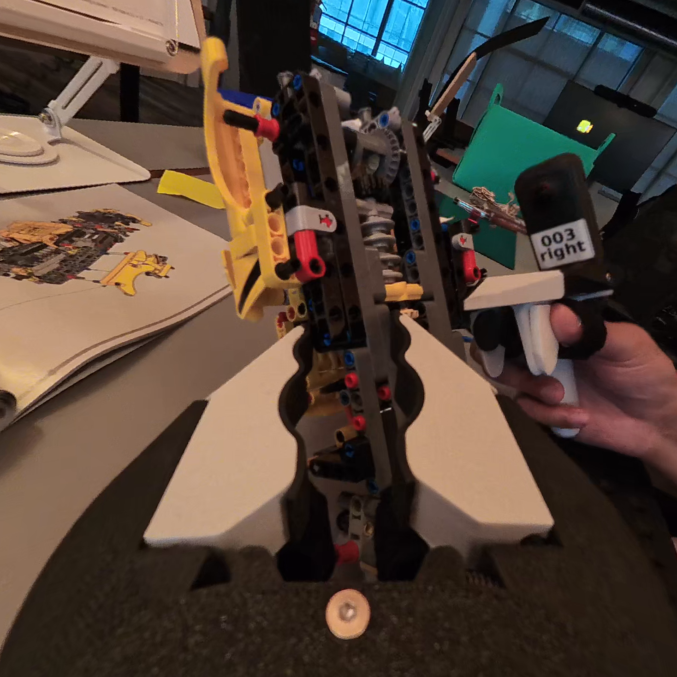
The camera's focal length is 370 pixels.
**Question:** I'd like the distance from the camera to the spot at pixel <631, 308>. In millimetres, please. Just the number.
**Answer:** 1012

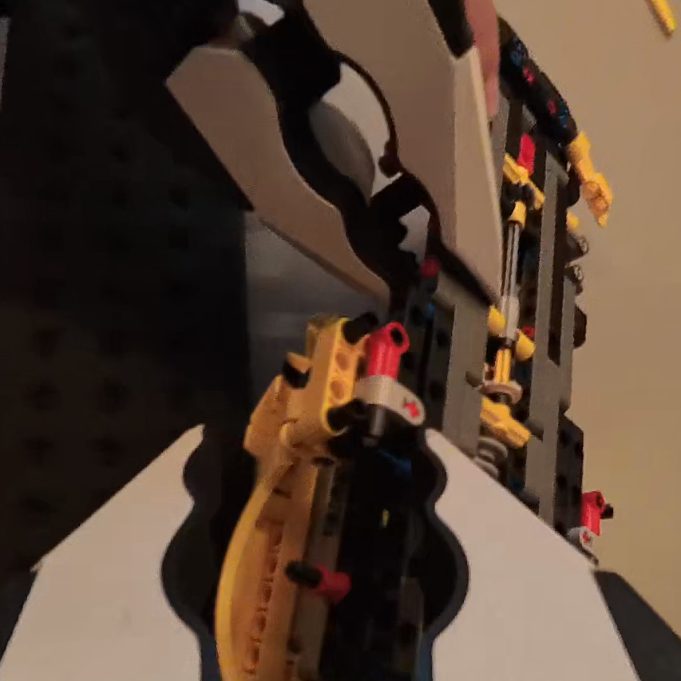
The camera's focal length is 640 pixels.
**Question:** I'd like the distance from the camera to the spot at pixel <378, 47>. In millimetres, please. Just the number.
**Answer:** 172

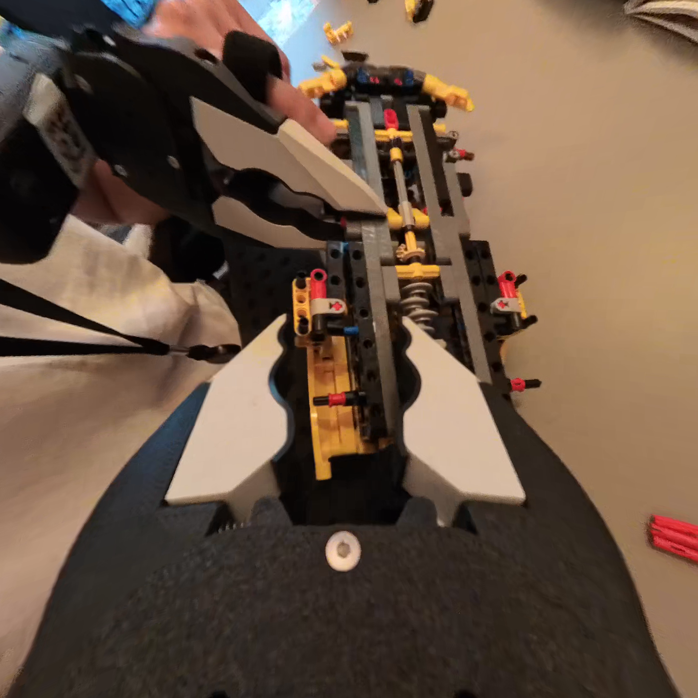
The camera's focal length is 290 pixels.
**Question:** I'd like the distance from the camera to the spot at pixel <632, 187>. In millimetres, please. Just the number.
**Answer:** 179

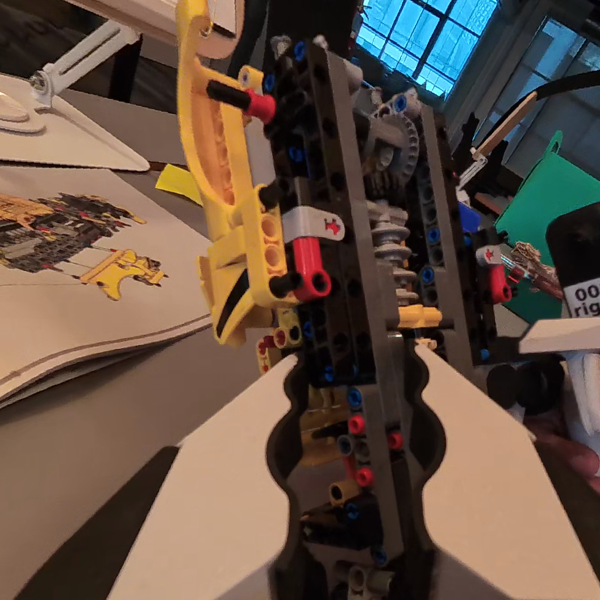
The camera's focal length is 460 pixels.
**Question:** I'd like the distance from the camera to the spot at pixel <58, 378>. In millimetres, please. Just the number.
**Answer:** 226

